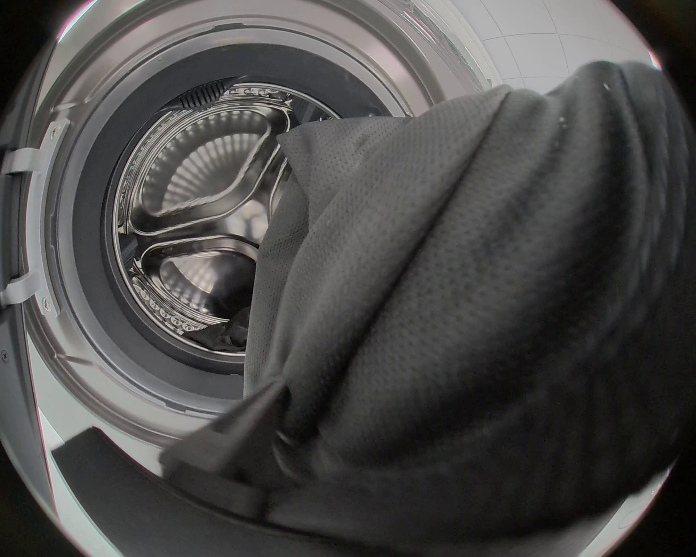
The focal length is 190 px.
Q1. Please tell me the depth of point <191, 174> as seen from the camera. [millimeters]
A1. The camera is 263 millimeters from point <191, 174>.

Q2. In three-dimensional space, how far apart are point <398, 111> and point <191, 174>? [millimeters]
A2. 367 millimeters

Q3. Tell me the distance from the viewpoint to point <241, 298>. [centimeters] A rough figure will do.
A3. That's 39 centimeters.

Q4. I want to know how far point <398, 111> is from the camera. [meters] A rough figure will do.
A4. Point <398, 111> sits about 0.12 meters away.

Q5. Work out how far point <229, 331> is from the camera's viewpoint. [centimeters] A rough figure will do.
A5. Looks like 26 centimeters.

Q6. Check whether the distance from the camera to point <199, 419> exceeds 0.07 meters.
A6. Yes.

